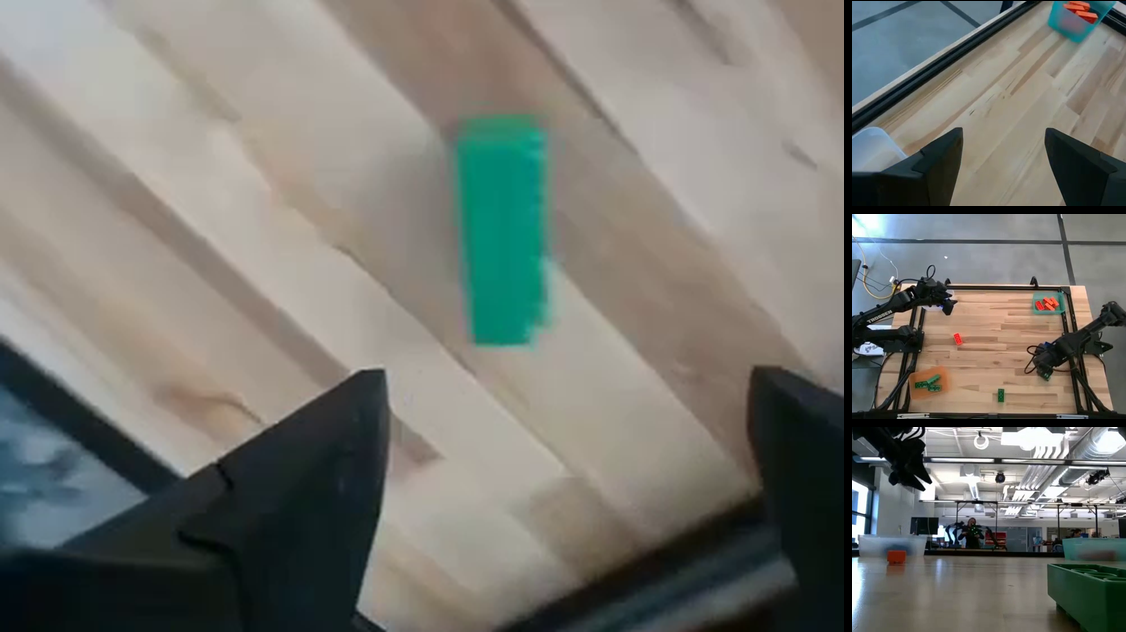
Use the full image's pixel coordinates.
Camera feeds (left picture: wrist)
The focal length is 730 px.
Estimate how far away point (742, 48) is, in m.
0.21
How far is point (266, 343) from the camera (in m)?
0.27
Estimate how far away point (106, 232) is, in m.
0.25
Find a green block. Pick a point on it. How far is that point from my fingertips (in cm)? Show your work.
Where the fingertips would meet: pixel (577, 395), depth ≈ 10.9 cm
Green block: pixel (499, 229), depth ≈ 21.0 cm
Ahead = object depth − fingertip depth = 21.0 − 10.9 = 10.1 cm
Right of the fingertips ≈ -1.3 cm
Down from the fingertips ≈ -3.0 cm
Total distance = √(ahead² + right² + down²) = √(10.1² + (-1.3)² + (-3.0)²) = 10.6 cm
